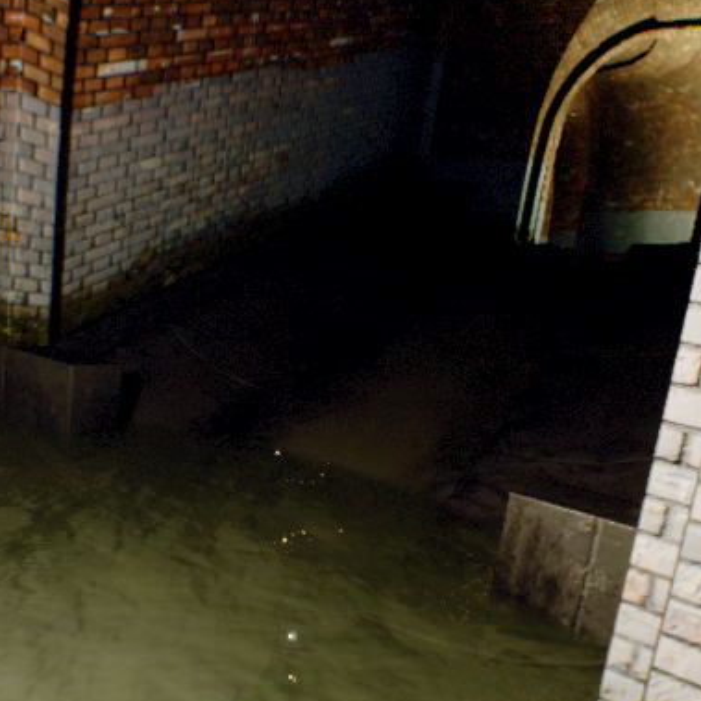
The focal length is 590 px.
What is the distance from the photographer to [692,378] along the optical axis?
1.15m

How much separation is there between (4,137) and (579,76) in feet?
35.6

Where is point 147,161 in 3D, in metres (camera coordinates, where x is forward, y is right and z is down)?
(5.07, -1.56, -1.44)

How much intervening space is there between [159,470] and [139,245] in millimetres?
2093

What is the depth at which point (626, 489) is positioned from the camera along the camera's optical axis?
2.90 metres

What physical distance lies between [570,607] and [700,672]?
3.45 feet

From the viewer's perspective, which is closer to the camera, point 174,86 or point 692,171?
point 174,86

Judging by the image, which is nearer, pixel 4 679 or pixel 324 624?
pixel 4 679

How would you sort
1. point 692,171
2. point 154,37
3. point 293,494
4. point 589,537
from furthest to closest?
1. point 692,171
2. point 154,37
3. point 293,494
4. point 589,537

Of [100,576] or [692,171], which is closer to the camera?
[100,576]

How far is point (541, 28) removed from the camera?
11.2 meters

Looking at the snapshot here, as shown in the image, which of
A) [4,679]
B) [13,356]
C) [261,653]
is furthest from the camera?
[13,356]

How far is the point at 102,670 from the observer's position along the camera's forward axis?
7.40ft

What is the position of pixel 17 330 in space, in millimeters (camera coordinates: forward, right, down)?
(4189, -2165, -93)

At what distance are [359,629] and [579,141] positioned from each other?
1537 centimetres

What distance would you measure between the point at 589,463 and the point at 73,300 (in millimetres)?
3848

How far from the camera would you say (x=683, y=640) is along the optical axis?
107cm

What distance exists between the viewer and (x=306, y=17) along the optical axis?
6230mm

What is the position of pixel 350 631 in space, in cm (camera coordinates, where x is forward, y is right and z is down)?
(246, 1, 124)

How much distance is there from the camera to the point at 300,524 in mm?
3376

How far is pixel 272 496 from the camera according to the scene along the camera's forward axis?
11.7ft

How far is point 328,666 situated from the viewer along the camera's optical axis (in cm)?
219

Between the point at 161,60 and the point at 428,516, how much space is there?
406 cm
